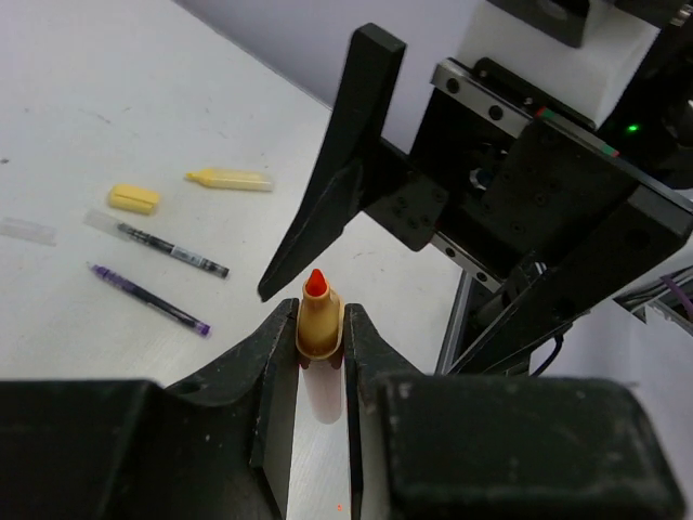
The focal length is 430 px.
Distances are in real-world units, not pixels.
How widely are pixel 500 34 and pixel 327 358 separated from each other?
12.2 centimetres

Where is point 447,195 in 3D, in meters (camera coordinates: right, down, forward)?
(0.048, -0.030, 0.187)

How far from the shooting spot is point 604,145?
0.454ft

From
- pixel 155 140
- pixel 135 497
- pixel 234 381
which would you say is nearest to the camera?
pixel 135 497

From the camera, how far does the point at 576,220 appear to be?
153mm

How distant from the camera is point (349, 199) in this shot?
203 mm

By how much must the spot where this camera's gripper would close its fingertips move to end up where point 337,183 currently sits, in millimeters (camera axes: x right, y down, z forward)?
(5, -51, 32)

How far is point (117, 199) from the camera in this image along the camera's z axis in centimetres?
41.3

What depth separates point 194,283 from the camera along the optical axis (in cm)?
41.4

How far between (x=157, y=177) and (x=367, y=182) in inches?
13.08

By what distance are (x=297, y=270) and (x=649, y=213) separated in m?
0.139

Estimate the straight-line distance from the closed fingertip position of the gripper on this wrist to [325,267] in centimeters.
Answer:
34.7

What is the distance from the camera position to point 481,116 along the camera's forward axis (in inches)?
6.75

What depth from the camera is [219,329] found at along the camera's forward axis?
0.399m

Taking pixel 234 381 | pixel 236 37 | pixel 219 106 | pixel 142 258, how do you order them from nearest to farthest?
pixel 234 381, pixel 142 258, pixel 219 106, pixel 236 37

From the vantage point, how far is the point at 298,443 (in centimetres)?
9.4

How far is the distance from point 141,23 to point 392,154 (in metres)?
0.573

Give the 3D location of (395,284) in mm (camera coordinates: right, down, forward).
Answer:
(71, 25, 530)

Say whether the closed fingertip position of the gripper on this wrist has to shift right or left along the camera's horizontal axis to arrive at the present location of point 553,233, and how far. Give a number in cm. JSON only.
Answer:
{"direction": "right", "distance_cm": 8.8}

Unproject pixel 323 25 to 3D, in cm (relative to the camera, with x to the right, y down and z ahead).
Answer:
(-2.3, -36.5, 64.5)

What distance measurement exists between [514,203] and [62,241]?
38.3 centimetres

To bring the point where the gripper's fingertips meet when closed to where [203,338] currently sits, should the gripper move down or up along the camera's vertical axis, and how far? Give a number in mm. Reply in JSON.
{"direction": "down", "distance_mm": 51}

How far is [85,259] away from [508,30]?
0.379 m

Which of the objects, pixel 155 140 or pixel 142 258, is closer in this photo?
pixel 142 258

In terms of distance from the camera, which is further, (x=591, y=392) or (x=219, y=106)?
(x=219, y=106)

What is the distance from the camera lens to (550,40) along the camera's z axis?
13.4cm

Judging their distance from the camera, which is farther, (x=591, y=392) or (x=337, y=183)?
(x=337, y=183)
